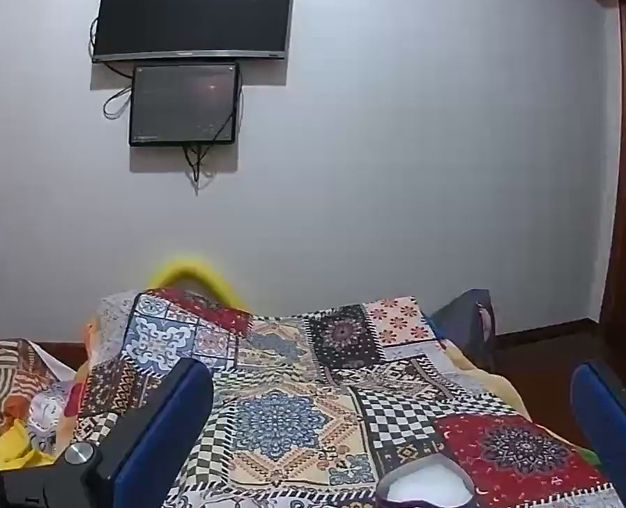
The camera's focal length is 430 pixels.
Of the spot at <598, 212> and the spot at <401, 117>, the shallower in depth is the spot at <401, 117>.
From the viewpoint of this photo, the spot at <291, 366> is 0.76 m away.
The depth of the spot at <468, 490> is 0.36 m.
The estimated depth of the spot at <551, 302> from the camera is 1.99 m.
Taking depth into account, the spot at <598, 212> and the spot at <401, 117> are 1.25 m apart.
The segment joining the spot at <212, 244> and the spot at <468, 490> has a length of 1.37 m.
The distance from the camera to the spot at <96, 191> is 1.47 m.
The spot at <212, 244> lies at roughly 1.60 m from the camera.
